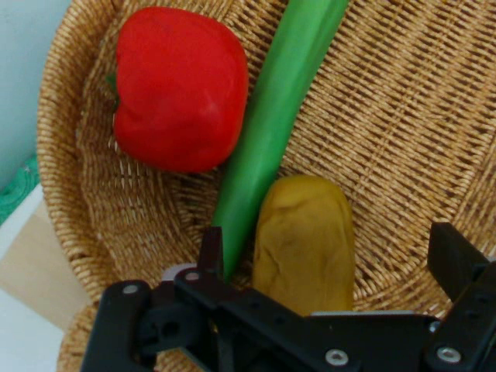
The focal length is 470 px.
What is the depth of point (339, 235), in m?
0.210
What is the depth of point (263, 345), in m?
0.107
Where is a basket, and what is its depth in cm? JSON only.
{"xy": [418, 116], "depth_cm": 27.7}
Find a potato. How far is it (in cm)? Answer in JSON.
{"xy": [303, 242], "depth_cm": 21.0}
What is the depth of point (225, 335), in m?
0.120
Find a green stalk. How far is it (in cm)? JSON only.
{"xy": [272, 125], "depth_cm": 25.2}
